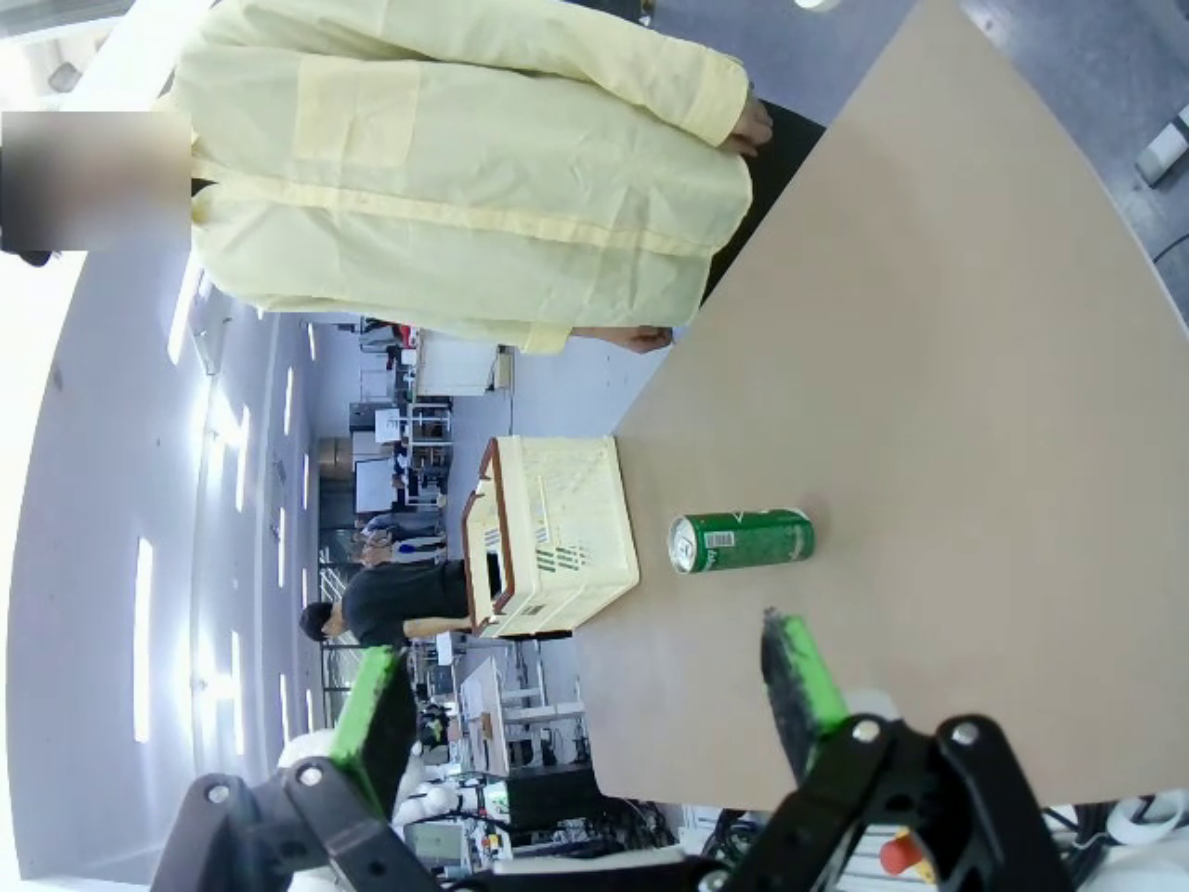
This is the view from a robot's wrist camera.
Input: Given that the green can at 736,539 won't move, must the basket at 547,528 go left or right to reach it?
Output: right
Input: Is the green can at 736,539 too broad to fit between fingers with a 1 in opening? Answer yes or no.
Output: yes
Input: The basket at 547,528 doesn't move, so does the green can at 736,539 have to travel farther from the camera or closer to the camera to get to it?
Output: farther
